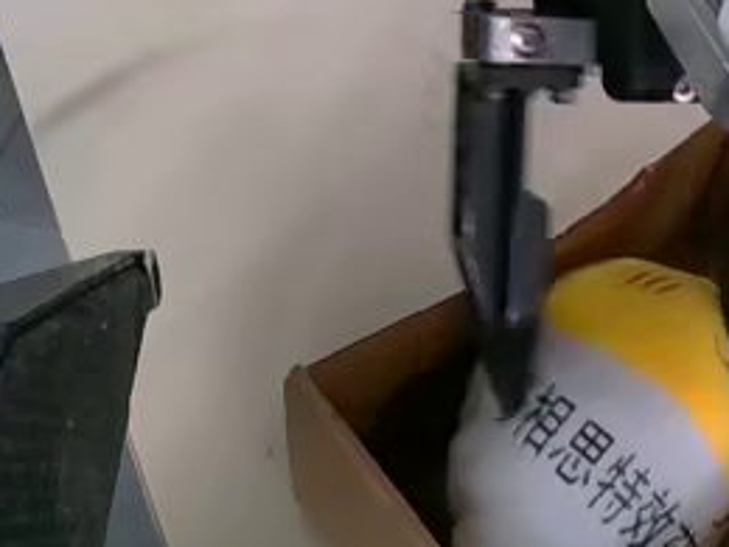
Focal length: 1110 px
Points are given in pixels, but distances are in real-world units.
The estimated distance from point 719,497 to point 553,492 is 36 millimeters.
Measured from the camera, point 93,430 is 93 millimeters away.
The distance between the lens and point 421,534 is 213 millimeters.
